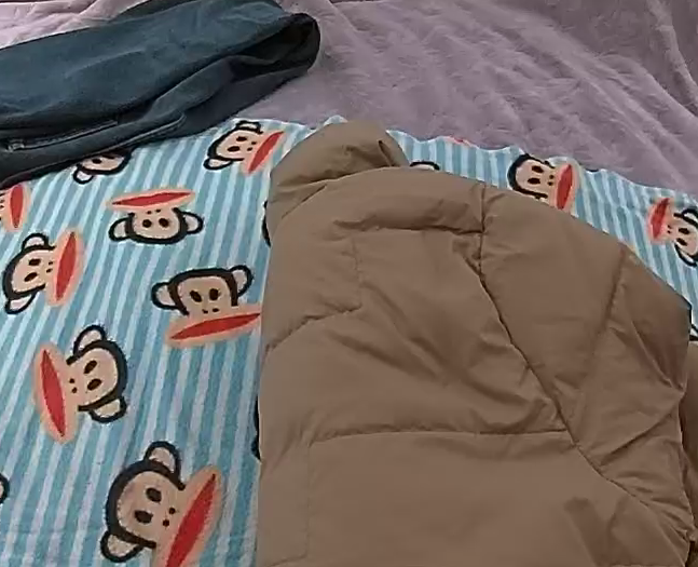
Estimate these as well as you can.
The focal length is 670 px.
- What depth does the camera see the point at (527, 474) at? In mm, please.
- Roughly 295 millimetres.
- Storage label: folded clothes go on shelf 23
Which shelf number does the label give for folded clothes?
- Shelf 23.
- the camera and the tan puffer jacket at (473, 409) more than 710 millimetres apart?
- No.
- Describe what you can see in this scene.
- A puffy tan garment lies on a blue and white striped fabric printed with cartoon monkey faces that have wide red mouths. A folded dark blue garment sits at the upper left. Behind them is a soft, fuzzy-looking purplish-grey cover.
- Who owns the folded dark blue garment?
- The photo can't show that.
